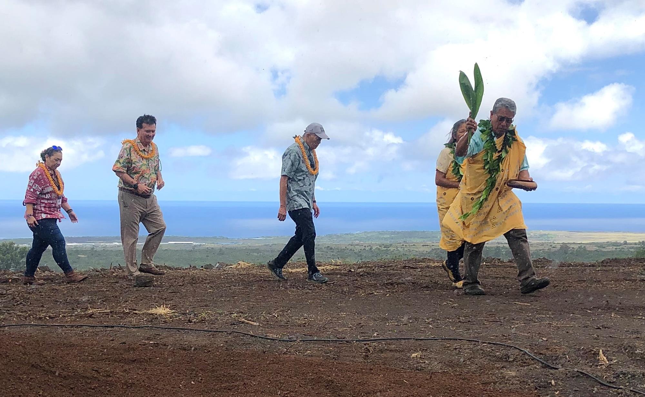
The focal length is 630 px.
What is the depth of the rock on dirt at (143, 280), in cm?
787.1
